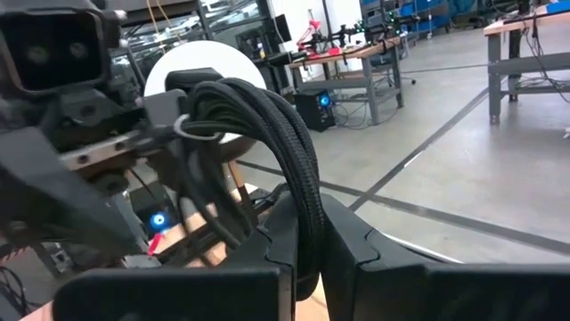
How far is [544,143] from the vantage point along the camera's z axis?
85.38 inches

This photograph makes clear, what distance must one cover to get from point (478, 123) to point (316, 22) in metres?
2.725

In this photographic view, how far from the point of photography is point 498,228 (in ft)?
5.190

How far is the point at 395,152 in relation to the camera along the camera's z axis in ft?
8.930

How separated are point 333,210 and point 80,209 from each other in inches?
4.24

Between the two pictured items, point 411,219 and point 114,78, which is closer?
point 114,78

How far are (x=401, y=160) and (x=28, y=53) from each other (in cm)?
269.6

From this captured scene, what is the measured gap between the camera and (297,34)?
4651 millimetres

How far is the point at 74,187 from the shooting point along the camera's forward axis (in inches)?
5.05

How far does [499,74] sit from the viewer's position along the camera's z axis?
268.2 cm

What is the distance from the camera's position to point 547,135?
224.2 centimetres

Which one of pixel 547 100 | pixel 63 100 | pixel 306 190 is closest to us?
pixel 306 190

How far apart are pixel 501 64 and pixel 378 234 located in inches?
132.69

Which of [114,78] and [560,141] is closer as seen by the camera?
[114,78]

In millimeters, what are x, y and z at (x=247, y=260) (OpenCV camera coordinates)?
(-8, 21, 61)

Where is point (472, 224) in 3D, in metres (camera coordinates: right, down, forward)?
(1.097, 0.379, 1.666)

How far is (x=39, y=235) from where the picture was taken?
140 millimetres

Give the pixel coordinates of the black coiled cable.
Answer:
(285,152)
